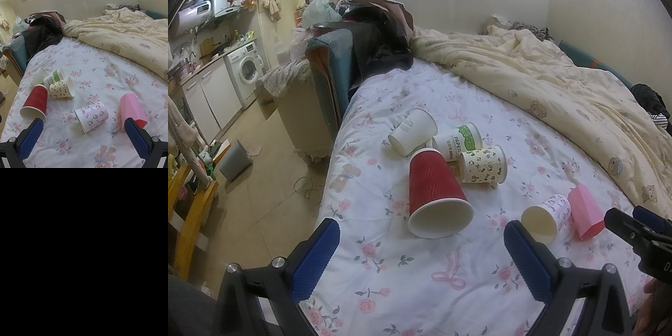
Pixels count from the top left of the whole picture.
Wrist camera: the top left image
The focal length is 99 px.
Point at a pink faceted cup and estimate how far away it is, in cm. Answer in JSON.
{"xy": [132, 110], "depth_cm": 21.9}
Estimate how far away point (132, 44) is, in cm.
38.3
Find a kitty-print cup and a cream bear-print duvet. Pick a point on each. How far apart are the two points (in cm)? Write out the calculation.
Kitty-print cup: pixel (91, 116), depth ≈ 22.6 cm
Cream bear-print duvet: pixel (160, 41), depth ≈ 38.6 cm
Difference in the image plane ≈ 53.9 cm
Depth difference = 38.6 - 22.6 = 16.0 cm
Total distance = sqrt(difference in the image plane^2 + depth difference^2) = sqrt(53.9^2 + 16.0^2) = 56.2 cm
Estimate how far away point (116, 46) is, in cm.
43.8
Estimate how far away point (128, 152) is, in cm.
19.4
